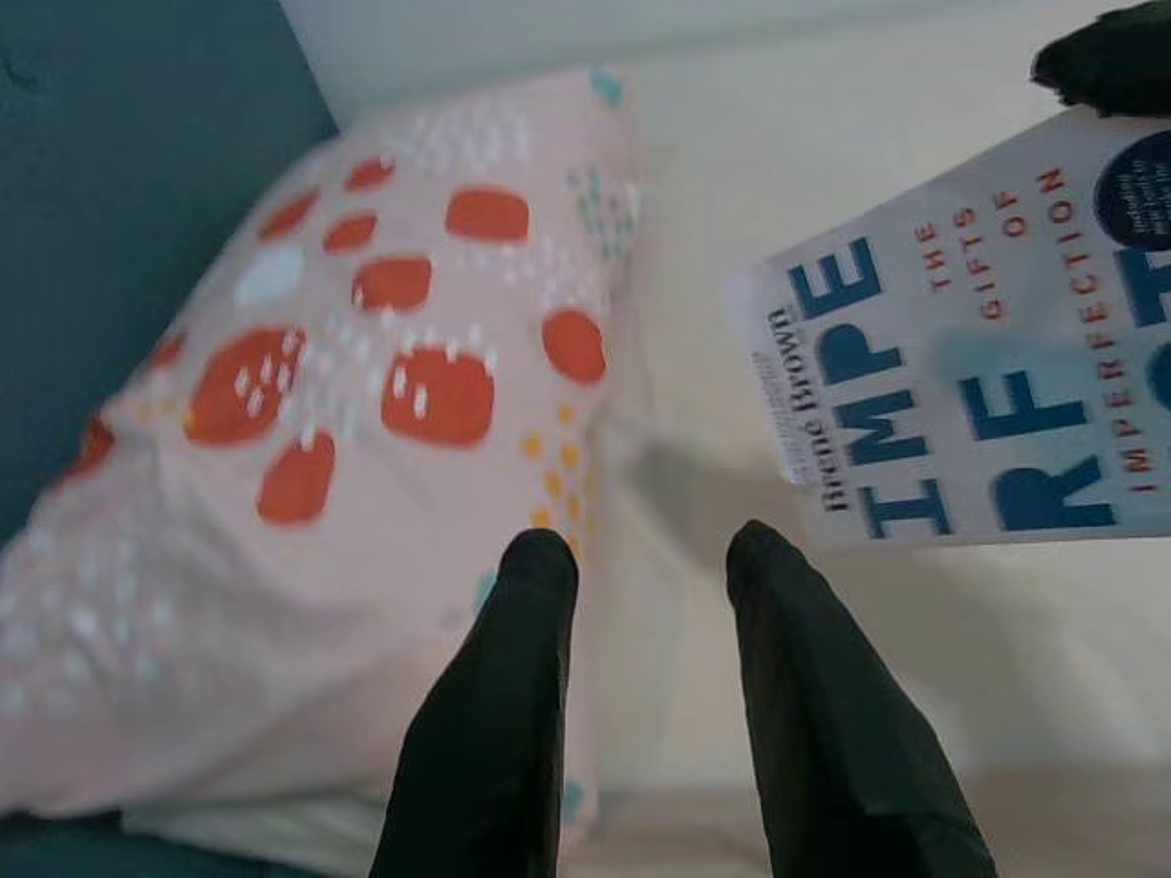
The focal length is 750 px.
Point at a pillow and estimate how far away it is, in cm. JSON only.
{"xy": [242, 593], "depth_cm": 36.3}
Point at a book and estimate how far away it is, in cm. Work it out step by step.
Location: (961, 348)
Endpoints: (945, 174), (955, 541)
Apparent span = √((955 − 945)² + (541 − 174)²) = 367 px
Actual span ≈ 15.7 cm
Distance from the camera = focal length × actual span ÷ apparent span = 750 × 15.7 ÷ 367 = 32.1 cm
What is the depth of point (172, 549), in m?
0.371
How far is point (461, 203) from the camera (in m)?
0.520
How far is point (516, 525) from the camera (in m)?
0.392
